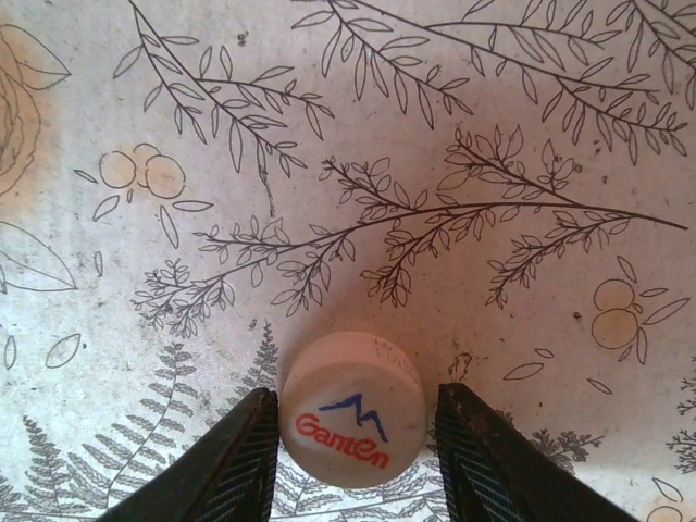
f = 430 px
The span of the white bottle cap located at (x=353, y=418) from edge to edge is 30 millimeters.
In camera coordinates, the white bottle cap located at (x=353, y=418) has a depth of 87 millimeters.
